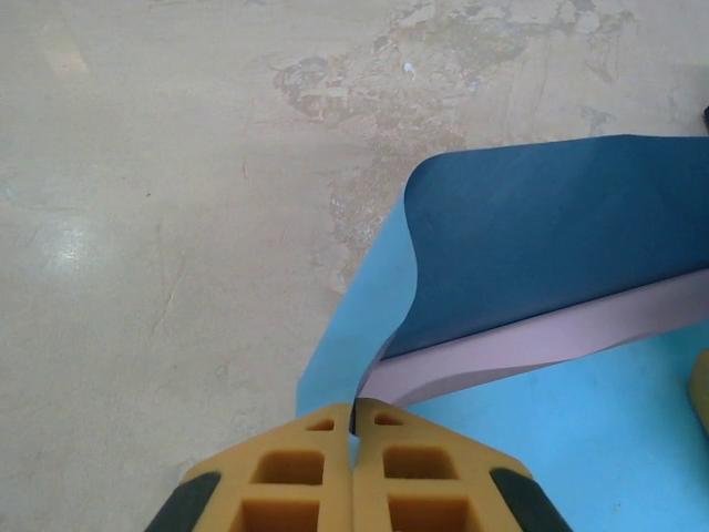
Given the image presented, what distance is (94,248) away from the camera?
292mm

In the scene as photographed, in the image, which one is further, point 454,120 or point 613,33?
point 613,33

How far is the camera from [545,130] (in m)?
0.370

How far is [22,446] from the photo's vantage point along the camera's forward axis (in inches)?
9.23

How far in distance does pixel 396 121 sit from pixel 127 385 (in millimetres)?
279

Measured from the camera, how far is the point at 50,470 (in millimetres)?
230

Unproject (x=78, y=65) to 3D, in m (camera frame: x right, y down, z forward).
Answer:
(-0.236, -0.171, 0.370)

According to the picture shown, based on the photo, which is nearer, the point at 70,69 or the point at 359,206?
the point at 359,206

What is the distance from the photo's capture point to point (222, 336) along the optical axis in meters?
0.270

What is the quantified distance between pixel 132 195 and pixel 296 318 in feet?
0.507

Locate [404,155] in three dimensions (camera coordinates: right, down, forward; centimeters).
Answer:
(4.4, -8.6, 34.6)

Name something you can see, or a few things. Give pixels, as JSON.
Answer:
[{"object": "gift box", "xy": [532, 344]}]

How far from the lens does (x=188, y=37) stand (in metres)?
0.397

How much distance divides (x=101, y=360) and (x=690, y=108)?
52.6cm

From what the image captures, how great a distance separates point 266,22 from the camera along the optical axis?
1.356 feet

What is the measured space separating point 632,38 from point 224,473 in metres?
0.551

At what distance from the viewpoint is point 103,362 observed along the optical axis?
0.845 feet
